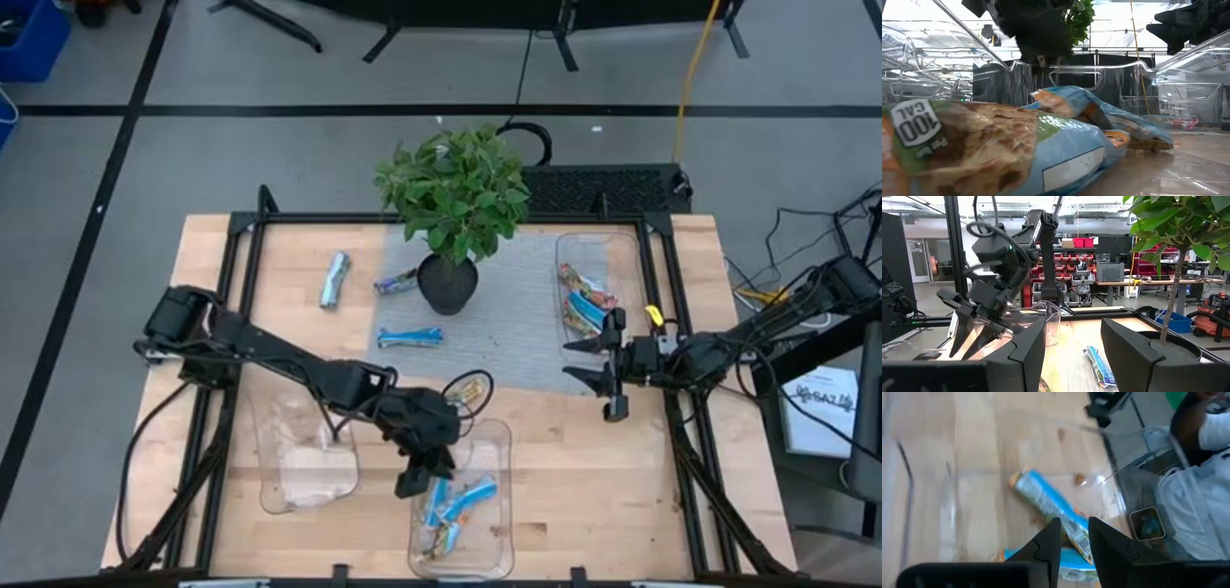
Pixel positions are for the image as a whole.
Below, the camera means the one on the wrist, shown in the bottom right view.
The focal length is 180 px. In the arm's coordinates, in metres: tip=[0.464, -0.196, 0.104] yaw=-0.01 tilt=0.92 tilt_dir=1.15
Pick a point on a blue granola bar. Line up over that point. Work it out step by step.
Blue granola bar: at (1047, 503)
Going straight down, the gripper lands at: (1024, 547)
Gap right in the picture: about 0.013 m
Gap up in the picture: about 0.041 m
Picture right, in the arm's axes = (cos(yaw), sin(yaw)) = (cos(-0.01), sin(-0.01)) = (1.000, -0.010)
Picture up, in the arm's axes = (-sin(yaw), cos(yaw)) = (0.010, 1.000)
Move = gap right * picture right + gap up * picture up = 0.013 * (1.000, -0.010) + 0.041 * (0.010, 1.000) = (0.013, 0.041) m
New position = tip + move = (0.464, -0.196) + (0.013, 0.041) = (0.477, -0.155) m
Distance to move = sqrt(0.013^2 + 0.041^2) = 0.043 m
Lined up already (within 0.02 m)? 0.043 >= 0.02, so no
